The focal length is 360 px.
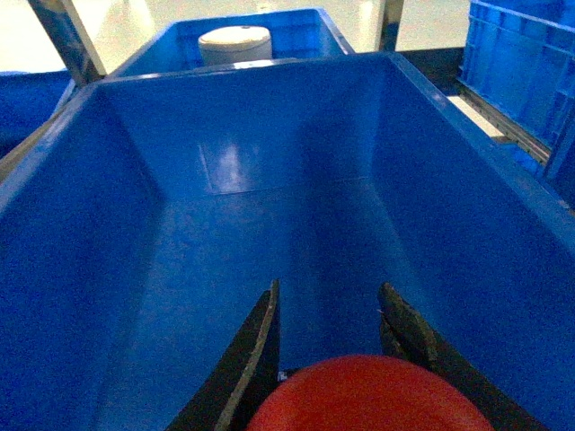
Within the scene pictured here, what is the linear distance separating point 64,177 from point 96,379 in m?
0.178

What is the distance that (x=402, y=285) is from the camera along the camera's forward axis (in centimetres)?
38.2

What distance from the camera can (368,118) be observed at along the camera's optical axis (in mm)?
461

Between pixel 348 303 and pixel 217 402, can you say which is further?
pixel 348 303

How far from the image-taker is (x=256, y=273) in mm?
413

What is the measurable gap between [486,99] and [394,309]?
0.803m

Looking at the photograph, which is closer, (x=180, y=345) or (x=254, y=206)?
(x=180, y=345)

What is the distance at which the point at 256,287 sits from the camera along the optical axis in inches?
15.70

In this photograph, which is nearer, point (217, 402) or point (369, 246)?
point (217, 402)

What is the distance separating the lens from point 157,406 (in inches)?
12.29

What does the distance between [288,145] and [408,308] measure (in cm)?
41.4

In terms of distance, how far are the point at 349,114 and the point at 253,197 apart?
169mm

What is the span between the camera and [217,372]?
0.070m

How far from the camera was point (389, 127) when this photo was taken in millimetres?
426

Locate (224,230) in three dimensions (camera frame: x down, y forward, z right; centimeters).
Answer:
(0.8, 46.8, -9.1)

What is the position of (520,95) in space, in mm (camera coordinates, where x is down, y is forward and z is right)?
(-229, 644, 401)

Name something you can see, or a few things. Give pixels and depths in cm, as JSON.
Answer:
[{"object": "red button", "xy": [368, 394], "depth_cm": 5.9}]

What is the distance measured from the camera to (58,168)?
0.308 m
